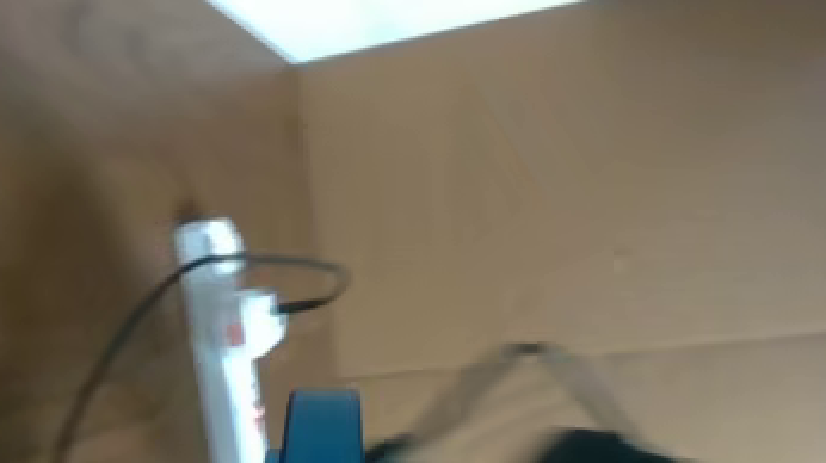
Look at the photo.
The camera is 24.4 cm above the table.
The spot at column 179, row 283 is 0.0 cm above the table.
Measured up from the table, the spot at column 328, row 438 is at 21.9 cm.
